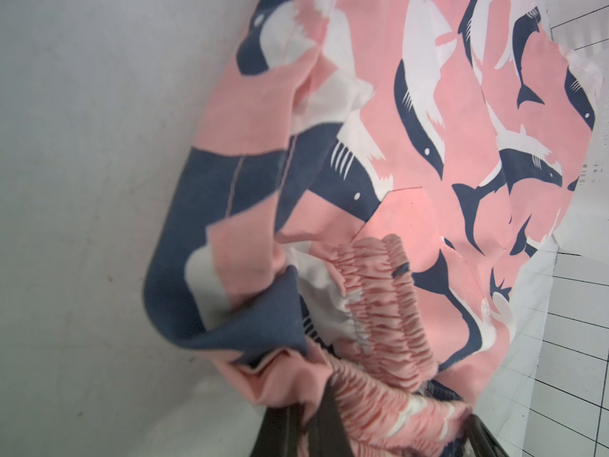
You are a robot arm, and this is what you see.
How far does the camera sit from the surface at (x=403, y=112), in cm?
13.4
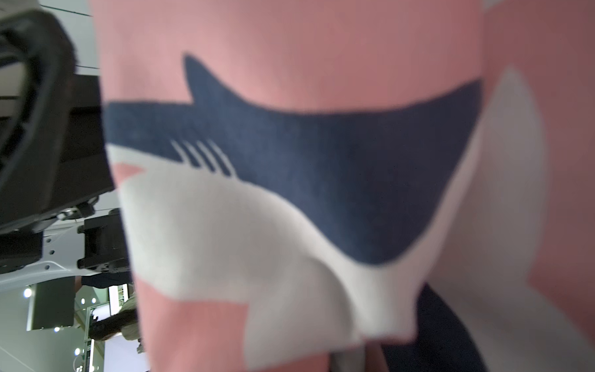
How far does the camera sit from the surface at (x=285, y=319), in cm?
5.4
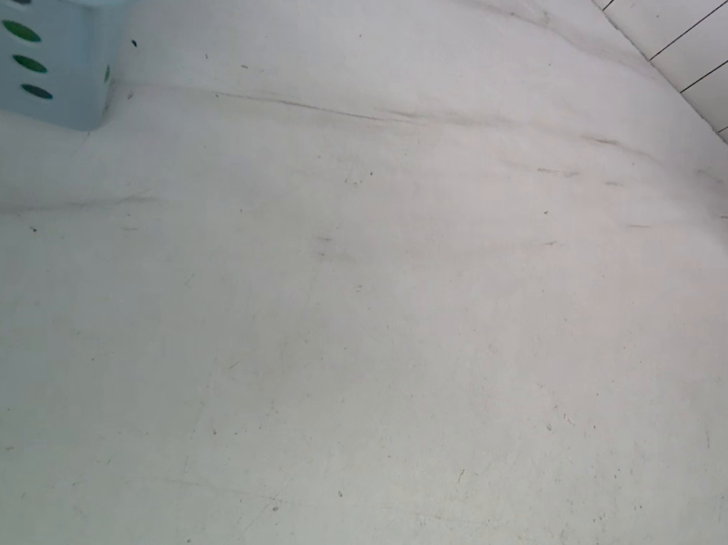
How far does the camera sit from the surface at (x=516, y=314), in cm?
29.6
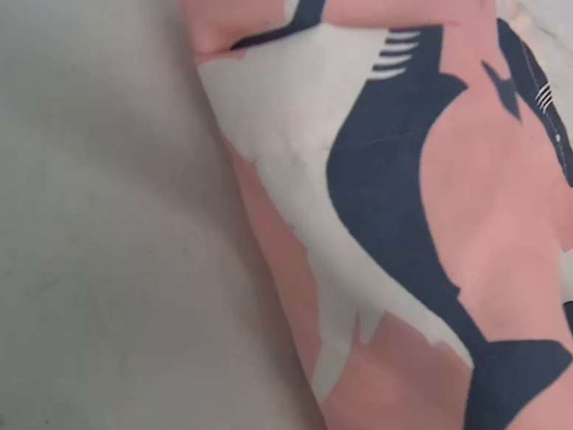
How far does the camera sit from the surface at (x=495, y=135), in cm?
13.5
